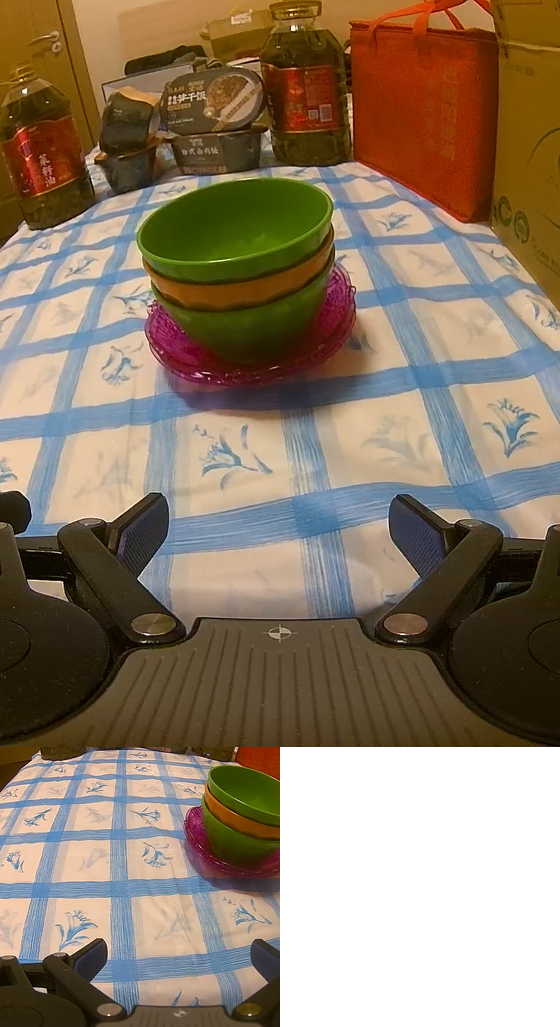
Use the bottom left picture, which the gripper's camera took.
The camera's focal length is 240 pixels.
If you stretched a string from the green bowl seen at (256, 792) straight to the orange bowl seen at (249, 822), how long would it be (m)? Approx. 0.131 m.
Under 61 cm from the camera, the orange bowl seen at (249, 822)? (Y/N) Y.
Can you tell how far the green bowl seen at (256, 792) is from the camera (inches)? Approx. 13.6 in.
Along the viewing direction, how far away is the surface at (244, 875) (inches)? Approx. 12.2 in.
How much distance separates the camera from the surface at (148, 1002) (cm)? Approx. 23.2 cm.
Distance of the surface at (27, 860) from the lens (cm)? Approx. 35.7 cm.
